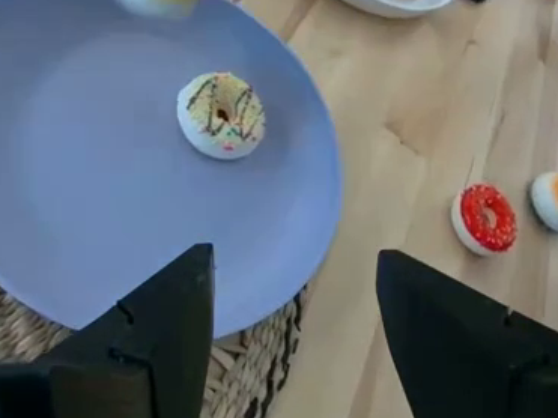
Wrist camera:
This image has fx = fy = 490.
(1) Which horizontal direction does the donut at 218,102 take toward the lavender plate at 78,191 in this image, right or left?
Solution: left
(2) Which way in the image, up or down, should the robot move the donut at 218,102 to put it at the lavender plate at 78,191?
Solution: down
